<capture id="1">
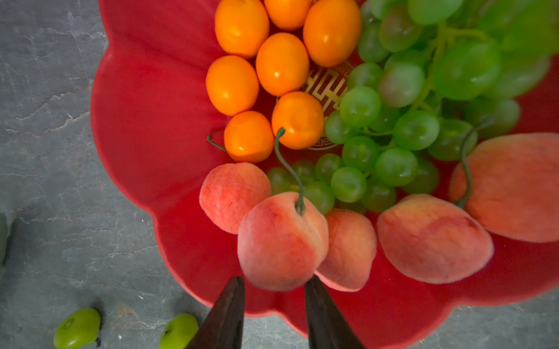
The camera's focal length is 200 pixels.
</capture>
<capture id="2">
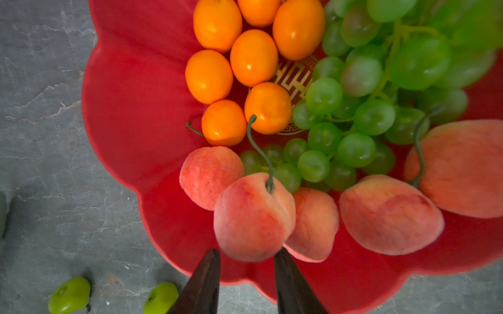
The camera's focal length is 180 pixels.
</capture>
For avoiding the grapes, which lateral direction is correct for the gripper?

left

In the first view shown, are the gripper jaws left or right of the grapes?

left

